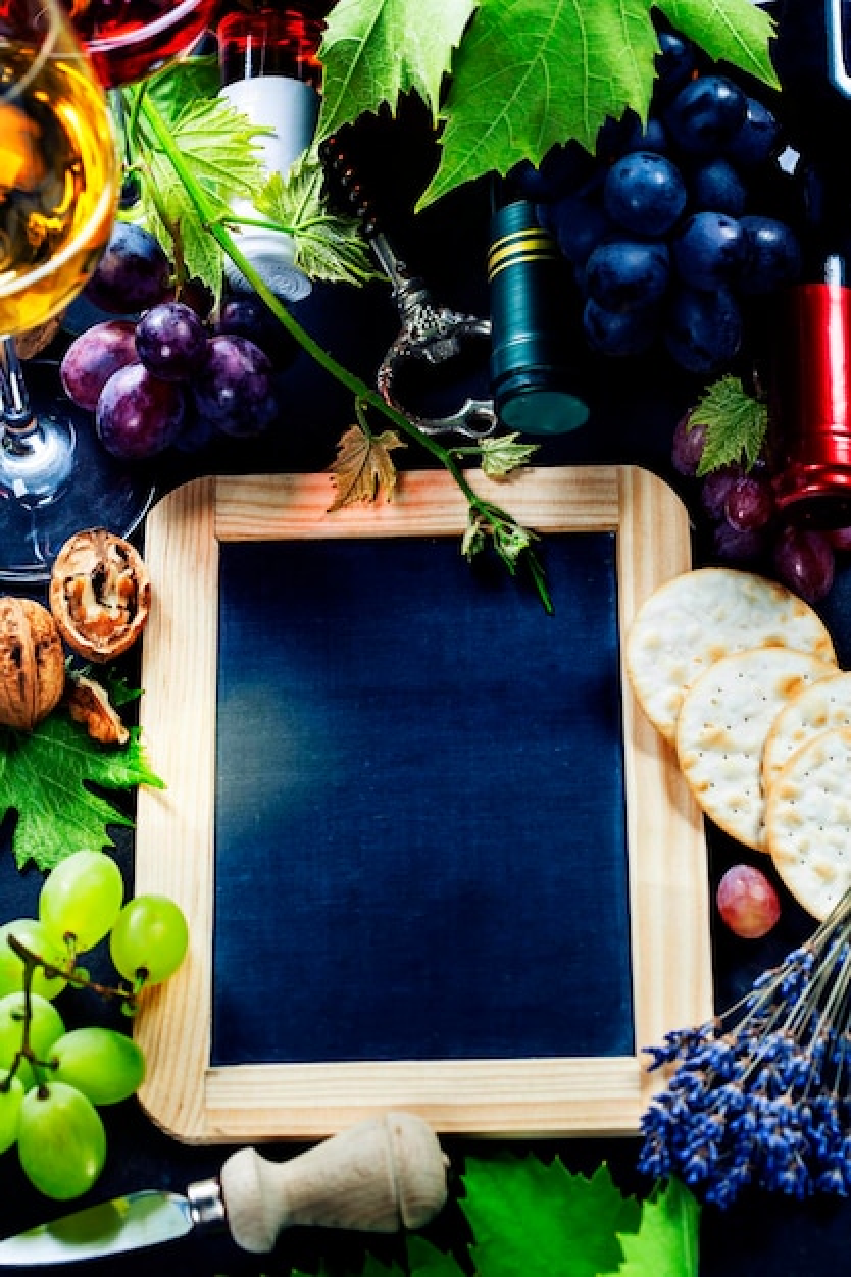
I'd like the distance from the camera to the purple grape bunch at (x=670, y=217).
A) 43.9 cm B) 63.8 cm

B)

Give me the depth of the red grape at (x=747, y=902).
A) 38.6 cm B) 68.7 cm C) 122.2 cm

B)

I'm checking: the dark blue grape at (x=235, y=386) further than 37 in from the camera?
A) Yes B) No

B)

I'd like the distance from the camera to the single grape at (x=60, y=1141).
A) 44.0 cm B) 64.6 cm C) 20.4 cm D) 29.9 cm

B)

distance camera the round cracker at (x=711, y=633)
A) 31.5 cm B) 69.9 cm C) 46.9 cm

B)

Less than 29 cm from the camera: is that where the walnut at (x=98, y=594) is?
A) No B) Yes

A)

